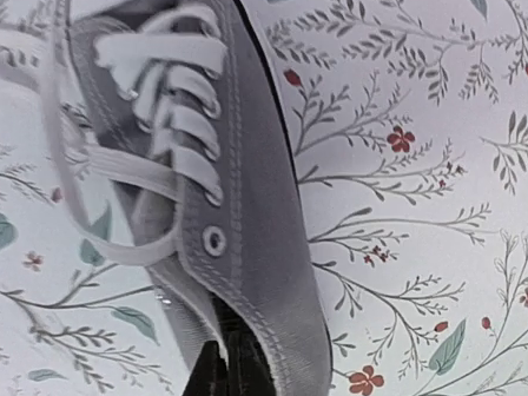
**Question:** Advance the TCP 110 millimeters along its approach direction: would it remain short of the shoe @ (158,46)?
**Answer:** No

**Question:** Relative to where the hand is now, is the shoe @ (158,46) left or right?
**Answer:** left

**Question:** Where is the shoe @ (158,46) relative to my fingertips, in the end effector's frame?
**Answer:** Left by 24 millimeters, up by 61 millimeters, forward by 79 millimeters

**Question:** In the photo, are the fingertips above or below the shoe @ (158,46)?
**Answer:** Below

